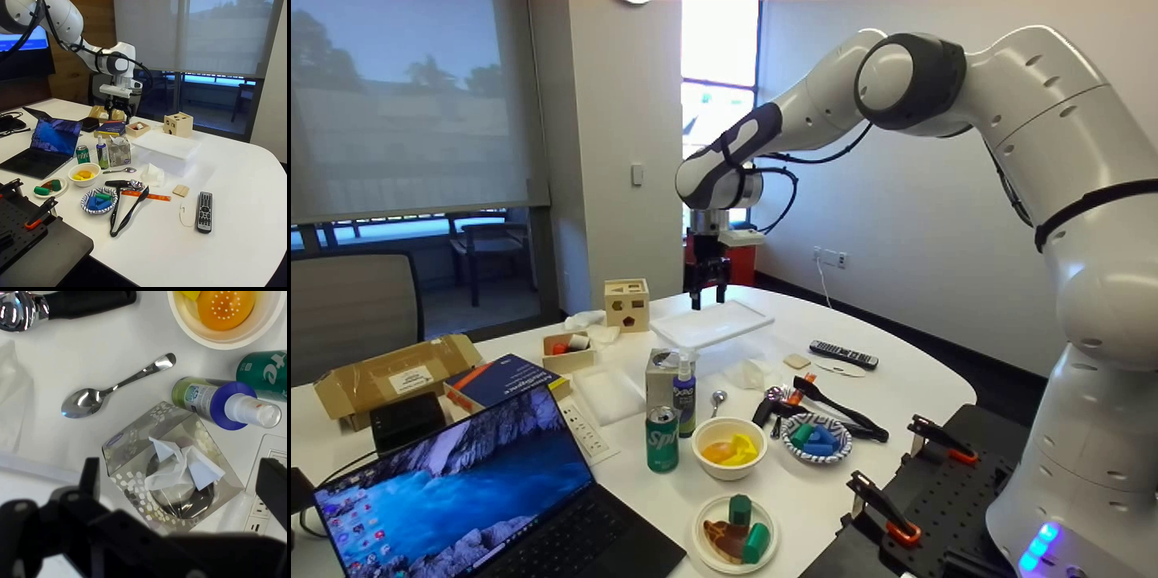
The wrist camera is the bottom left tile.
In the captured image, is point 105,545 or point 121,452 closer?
point 105,545

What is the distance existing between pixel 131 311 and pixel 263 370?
189 mm

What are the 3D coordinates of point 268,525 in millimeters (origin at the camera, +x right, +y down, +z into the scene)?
(218, 160, 529)

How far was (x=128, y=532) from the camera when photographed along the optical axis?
0.288 feet

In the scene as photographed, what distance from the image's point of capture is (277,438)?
1.617ft

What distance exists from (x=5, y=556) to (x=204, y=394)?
0.28 meters

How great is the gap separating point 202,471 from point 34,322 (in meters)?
0.27

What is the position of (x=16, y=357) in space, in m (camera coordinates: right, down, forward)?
(-0.169, -0.103, 0.377)

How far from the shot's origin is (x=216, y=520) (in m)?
0.51

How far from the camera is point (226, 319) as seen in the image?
15.49 inches

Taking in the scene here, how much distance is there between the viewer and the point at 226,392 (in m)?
0.30

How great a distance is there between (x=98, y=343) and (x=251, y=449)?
0.29 m

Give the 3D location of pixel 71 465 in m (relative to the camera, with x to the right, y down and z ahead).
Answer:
(-0.107, 0.046, 0.427)

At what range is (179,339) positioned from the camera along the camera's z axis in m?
0.42

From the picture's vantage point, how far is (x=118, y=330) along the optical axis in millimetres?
399

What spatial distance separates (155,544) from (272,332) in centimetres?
44.9

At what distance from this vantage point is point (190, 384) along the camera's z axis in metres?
0.38

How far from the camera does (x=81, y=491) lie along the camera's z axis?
0.389 feet

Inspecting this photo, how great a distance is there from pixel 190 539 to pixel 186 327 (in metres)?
0.31

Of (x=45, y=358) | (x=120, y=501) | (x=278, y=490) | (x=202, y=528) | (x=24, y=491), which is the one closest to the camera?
(x=278, y=490)

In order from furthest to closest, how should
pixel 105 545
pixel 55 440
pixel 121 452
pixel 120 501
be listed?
pixel 120 501 → pixel 55 440 → pixel 121 452 → pixel 105 545

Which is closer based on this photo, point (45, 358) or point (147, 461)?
point (147, 461)

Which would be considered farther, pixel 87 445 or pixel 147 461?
pixel 87 445
